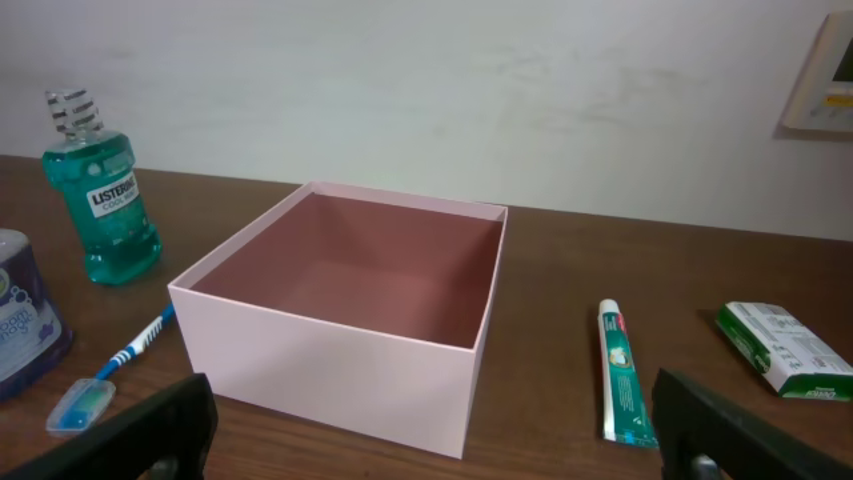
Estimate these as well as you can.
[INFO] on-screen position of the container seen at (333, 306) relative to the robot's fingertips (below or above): above
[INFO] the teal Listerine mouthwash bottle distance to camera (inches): 14.3
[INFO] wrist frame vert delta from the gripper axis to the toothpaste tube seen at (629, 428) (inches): down by 6.3
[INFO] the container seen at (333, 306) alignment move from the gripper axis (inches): left by 3.3 and down by 6.0
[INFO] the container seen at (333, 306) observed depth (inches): 15.8
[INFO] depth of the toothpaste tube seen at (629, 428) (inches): 11.2
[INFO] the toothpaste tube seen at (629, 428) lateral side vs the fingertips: right
